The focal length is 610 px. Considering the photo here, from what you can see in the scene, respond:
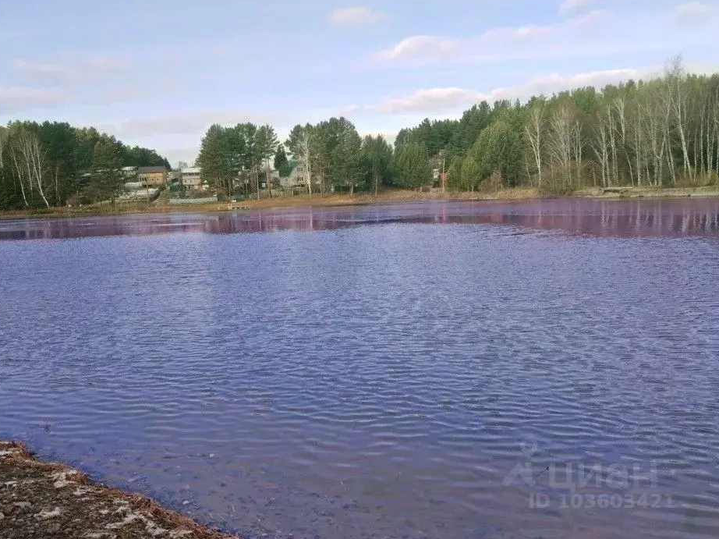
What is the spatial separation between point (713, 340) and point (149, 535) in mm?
12896

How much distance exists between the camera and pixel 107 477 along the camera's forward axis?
8.60 metres

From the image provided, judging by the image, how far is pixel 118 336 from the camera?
17.7 meters

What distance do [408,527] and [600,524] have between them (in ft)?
7.09

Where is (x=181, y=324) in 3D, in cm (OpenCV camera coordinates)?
(-556, 170, 1885)

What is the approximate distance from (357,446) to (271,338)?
302 inches

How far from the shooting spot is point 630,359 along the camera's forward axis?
1307 centimetres

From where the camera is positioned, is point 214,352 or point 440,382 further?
point 214,352

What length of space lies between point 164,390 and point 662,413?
370 inches

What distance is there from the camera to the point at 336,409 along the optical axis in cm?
1096

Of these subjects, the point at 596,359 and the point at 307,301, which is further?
the point at 307,301

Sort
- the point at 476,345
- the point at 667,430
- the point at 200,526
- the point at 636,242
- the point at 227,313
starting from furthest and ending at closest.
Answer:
1. the point at 636,242
2. the point at 227,313
3. the point at 476,345
4. the point at 667,430
5. the point at 200,526

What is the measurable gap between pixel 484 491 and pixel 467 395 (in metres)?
3.66

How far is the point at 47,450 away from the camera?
9.69 metres

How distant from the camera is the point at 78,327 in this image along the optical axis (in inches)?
758

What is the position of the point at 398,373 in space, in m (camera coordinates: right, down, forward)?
(0.82, 2.21, 12.94)

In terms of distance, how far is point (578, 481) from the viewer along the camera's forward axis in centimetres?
799

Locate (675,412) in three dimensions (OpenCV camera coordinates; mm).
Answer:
(5206, 2351, 10088)

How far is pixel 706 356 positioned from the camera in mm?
12916

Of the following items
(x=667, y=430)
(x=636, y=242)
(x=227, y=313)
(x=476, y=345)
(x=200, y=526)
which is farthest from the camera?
(x=636, y=242)

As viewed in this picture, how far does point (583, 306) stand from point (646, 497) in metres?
11.5

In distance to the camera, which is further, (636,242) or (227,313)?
(636,242)

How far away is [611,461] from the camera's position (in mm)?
8509
